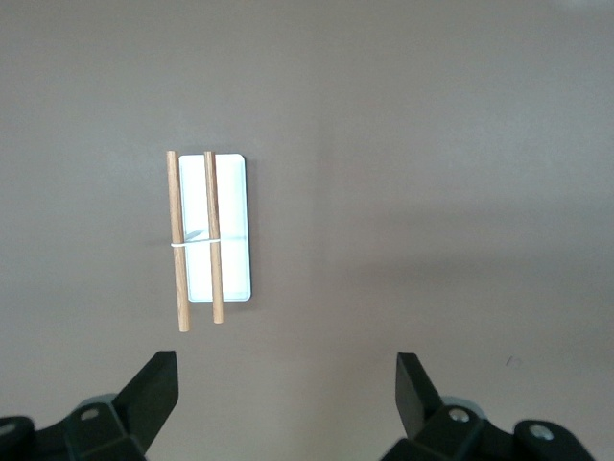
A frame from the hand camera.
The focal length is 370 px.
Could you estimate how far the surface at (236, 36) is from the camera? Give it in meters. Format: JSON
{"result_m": 0.573}
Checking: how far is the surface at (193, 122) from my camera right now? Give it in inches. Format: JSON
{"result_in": 23.2}
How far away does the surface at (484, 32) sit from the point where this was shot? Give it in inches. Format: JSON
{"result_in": 22.6}
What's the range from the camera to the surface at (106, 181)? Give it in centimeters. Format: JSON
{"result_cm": 60.0}
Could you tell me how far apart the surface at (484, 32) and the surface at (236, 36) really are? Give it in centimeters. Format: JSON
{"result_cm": 38.7}
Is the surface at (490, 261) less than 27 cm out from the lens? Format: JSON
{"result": false}
